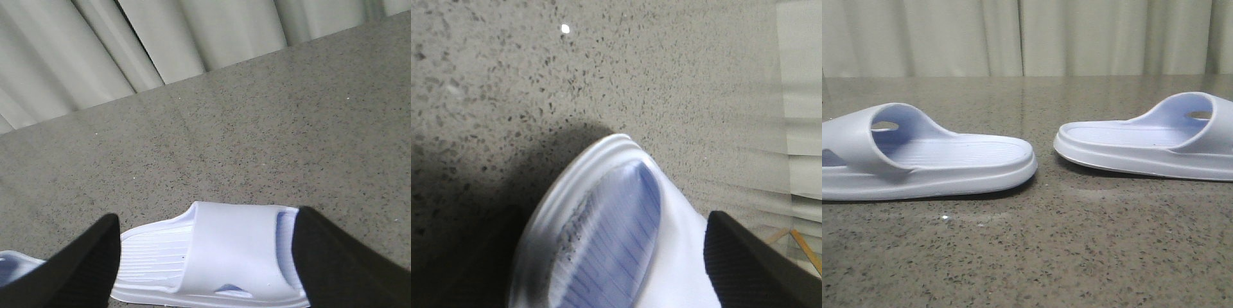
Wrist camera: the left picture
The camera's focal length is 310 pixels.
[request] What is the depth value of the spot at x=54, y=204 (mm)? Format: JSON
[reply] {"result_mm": 515}
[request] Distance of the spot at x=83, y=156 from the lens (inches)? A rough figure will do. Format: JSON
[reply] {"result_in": 23}
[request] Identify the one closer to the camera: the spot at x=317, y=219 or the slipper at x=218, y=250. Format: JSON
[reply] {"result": "spot at x=317, y=219"}
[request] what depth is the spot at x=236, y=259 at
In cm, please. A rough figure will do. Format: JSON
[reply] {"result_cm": 26}
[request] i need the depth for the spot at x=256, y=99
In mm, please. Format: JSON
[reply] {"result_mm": 514}
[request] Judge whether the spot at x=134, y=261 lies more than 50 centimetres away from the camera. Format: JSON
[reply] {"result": false}
